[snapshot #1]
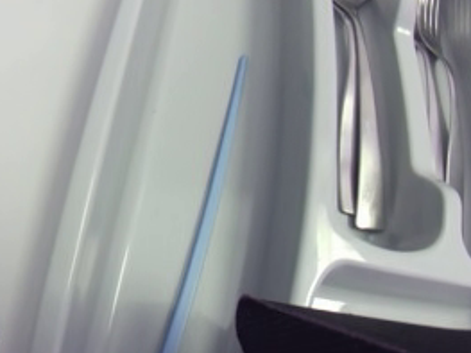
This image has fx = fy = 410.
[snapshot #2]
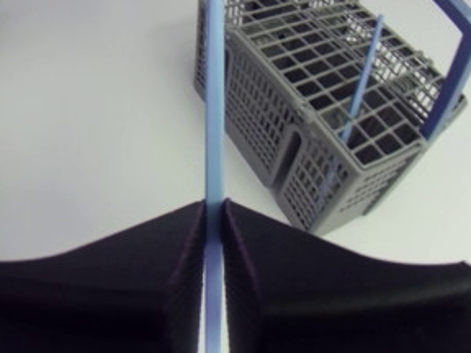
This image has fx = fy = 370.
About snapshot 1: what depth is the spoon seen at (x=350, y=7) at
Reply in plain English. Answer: That's 0.242 m.
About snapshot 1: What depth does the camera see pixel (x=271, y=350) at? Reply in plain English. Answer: Approximately 0.086 m.
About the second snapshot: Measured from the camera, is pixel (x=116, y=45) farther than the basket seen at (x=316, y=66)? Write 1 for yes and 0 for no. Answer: 1
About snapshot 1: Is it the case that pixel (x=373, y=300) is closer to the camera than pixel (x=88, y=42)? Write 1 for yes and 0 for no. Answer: 1
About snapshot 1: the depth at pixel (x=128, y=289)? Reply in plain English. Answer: I'd say 0.165 m.
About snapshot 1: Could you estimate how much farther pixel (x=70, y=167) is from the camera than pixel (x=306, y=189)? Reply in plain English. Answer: Pixel (x=70, y=167) is 0.032 m farther back.
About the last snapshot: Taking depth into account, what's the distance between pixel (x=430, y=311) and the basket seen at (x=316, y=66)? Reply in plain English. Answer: Looks like 0.246 m.
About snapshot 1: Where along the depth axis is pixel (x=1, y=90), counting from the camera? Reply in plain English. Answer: Depth: 0.188 m.
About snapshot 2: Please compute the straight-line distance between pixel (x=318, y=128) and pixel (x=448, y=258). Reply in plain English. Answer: About 0.219 m.
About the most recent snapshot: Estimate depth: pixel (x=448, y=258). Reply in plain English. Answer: I'd estimate 0.322 m.
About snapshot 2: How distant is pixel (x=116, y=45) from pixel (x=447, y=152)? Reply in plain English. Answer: 0.426 m or so.
